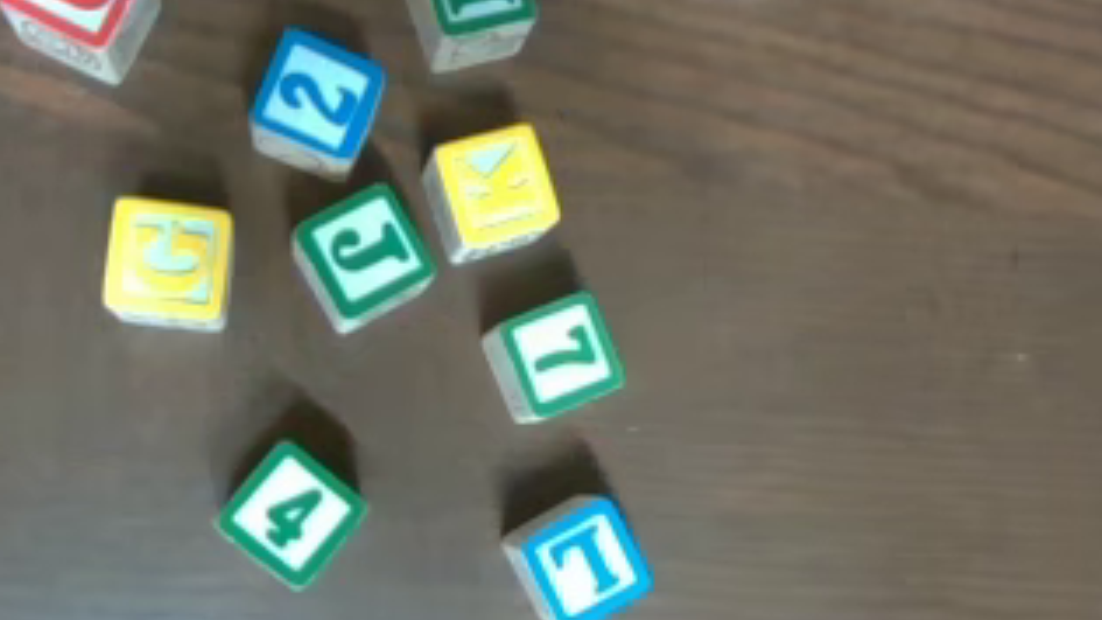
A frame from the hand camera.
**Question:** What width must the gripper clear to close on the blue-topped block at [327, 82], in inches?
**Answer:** Roughly 1.2 in.

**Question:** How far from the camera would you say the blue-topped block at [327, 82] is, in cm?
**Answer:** Roughly 31.5 cm from the viewpoint.

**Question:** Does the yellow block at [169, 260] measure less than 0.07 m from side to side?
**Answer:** Yes.

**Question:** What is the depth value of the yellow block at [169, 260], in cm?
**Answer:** Depth: 30.2 cm.

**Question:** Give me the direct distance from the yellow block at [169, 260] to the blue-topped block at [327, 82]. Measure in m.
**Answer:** 0.066 m or so.

